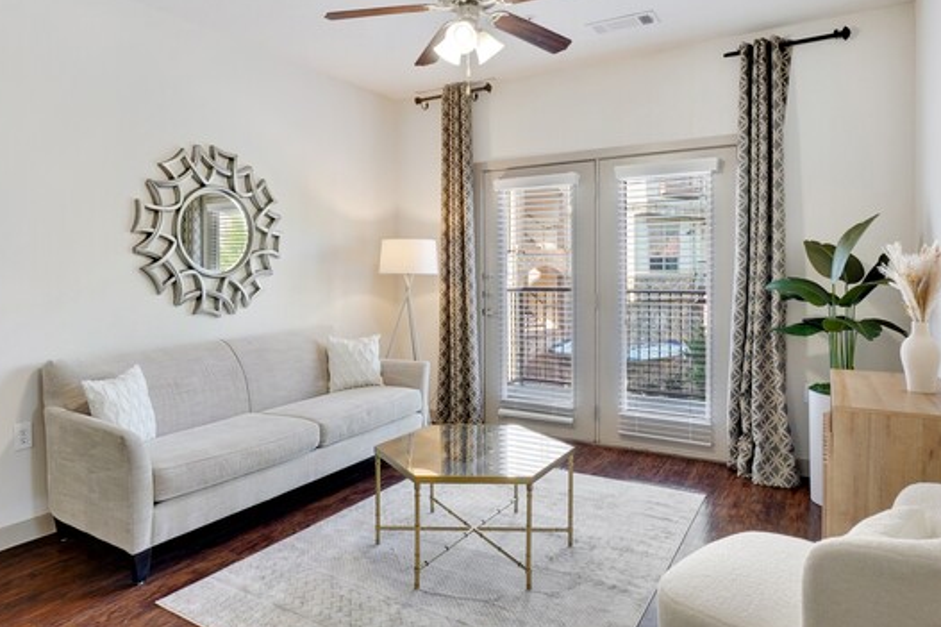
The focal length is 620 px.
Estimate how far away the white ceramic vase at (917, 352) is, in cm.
235.4
